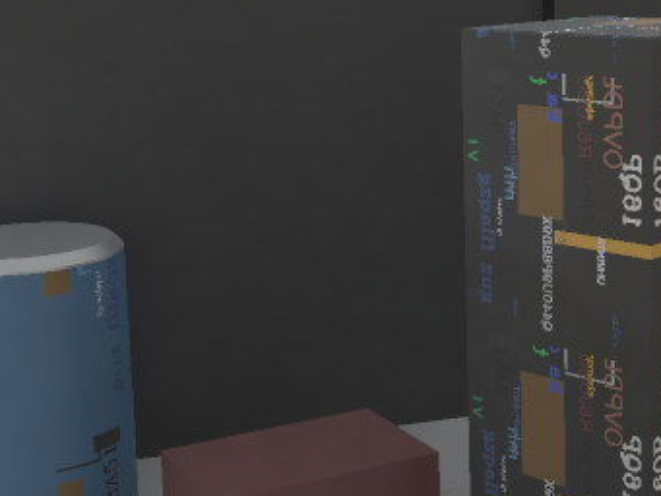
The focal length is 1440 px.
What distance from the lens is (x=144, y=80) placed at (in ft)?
1.99

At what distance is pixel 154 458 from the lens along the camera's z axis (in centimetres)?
64.1

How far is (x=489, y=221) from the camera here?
1.495ft

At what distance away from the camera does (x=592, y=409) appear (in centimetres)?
43.7

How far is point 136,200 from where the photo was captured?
617 mm

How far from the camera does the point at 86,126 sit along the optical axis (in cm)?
60.7

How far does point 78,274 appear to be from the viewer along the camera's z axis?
53.7 centimetres

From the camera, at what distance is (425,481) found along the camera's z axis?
53.9 centimetres

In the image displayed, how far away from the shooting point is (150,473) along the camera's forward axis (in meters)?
0.62
